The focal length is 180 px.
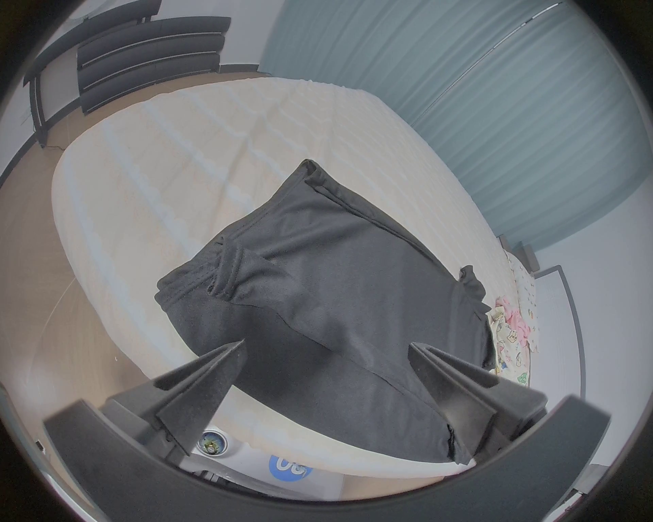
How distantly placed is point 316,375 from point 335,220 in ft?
0.59

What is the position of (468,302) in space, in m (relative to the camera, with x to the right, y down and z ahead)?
(0.345, 0.102, 0.347)

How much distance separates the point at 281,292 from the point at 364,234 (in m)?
0.15

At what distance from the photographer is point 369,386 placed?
0.16m

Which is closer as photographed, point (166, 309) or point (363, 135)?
point (166, 309)

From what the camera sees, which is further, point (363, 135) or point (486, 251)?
point (486, 251)

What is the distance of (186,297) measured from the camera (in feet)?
0.38

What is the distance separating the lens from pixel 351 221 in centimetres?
24.5

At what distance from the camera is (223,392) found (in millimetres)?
65

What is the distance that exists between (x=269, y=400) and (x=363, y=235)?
22.5 centimetres

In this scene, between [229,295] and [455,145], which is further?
[455,145]

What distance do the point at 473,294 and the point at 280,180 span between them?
505 millimetres

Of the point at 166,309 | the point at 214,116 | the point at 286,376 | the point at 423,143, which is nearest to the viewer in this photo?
the point at 166,309

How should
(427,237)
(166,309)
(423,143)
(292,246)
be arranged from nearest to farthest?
(166,309), (292,246), (427,237), (423,143)

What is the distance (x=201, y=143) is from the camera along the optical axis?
0.18 metres

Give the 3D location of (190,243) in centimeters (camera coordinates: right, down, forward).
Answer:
(-12.5, -1.6, 14.0)

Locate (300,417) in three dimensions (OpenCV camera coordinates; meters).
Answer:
(-0.022, 0.139, 0.124)

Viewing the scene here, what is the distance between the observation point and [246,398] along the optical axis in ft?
0.38

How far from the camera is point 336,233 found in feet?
0.72

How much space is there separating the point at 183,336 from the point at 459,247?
0.62 m

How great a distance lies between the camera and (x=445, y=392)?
55 millimetres

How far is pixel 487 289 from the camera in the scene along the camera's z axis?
0.49 meters

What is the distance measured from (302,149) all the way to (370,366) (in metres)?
0.34
